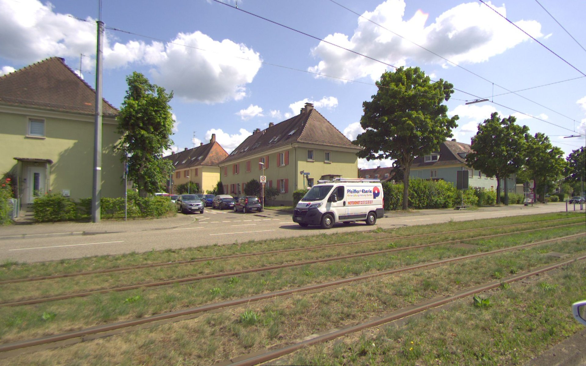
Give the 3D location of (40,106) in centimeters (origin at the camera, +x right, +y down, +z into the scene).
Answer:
(-1563, -461, 1841)

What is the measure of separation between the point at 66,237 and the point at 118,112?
946 cm

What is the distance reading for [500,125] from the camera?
40867 millimetres

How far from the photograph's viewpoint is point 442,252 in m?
7.63

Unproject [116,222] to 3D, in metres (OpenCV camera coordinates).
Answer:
(-9.73, 1.95, 16.38)

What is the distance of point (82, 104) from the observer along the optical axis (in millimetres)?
20244

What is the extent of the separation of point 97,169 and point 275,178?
19115mm

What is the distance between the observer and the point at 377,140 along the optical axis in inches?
1089

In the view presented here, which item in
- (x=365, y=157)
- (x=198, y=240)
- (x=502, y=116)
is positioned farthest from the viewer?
(x=502, y=116)

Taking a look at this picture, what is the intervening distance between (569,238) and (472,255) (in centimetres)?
514

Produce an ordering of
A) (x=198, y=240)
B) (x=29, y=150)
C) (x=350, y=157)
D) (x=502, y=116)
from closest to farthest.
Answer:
(x=198, y=240) → (x=29, y=150) → (x=350, y=157) → (x=502, y=116)

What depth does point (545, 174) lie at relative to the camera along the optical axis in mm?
62939

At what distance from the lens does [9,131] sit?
1788 centimetres

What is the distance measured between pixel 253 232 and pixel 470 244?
304 inches

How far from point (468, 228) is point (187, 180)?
56523mm

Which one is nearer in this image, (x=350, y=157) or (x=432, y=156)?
(x=350, y=157)

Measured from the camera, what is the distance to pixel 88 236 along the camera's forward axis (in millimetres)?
12345

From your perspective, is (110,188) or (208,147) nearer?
(110,188)

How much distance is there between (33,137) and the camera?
60.5 feet

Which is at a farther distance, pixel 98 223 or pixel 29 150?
pixel 29 150

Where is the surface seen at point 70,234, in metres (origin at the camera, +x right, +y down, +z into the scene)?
(-9.47, 1.98, 12.65)

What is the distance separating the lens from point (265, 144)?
1388 inches

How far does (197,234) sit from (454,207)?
26409mm
